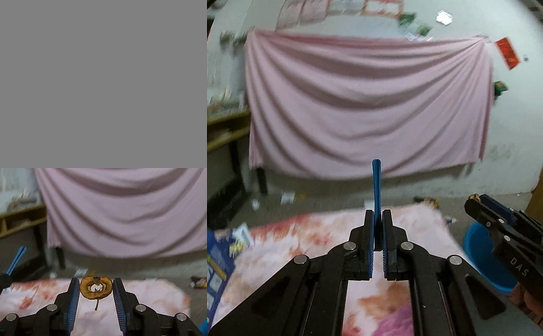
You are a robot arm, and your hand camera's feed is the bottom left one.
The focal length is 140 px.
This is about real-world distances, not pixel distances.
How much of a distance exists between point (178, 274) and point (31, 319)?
119.7 centimetres

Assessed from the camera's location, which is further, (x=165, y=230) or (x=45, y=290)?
(x=165, y=230)

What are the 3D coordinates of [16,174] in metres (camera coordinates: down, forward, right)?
(-0.818, 1.056, -0.901)

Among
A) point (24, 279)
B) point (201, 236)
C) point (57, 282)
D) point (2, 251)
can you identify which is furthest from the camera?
point (24, 279)

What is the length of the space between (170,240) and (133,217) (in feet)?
1.003

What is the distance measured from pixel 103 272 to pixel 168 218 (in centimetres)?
74.6

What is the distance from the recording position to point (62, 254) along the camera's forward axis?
138.5 cm

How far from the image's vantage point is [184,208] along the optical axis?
30.51 inches

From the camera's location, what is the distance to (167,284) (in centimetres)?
28.8

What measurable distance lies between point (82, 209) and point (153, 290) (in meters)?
0.888

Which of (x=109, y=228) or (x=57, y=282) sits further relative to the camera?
(x=109, y=228)

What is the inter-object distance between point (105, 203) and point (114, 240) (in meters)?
0.281

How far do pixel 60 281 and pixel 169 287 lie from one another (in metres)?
0.269

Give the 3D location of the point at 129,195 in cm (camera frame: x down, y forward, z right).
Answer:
(-39.6, 89.6, 18.7)

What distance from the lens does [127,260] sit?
1.158 meters

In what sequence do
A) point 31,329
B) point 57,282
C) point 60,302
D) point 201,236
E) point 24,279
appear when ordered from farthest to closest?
1. point 24,279
2. point 201,236
3. point 57,282
4. point 60,302
5. point 31,329

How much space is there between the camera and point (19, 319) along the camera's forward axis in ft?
0.218

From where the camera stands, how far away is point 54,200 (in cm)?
104.1

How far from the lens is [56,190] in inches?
40.12

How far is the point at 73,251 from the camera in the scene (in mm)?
1179

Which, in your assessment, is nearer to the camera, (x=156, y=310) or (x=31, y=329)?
(x=31, y=329)

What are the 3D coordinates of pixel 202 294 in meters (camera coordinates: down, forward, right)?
(0.321, 0.787, 0.735)

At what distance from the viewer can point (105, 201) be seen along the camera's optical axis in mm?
964
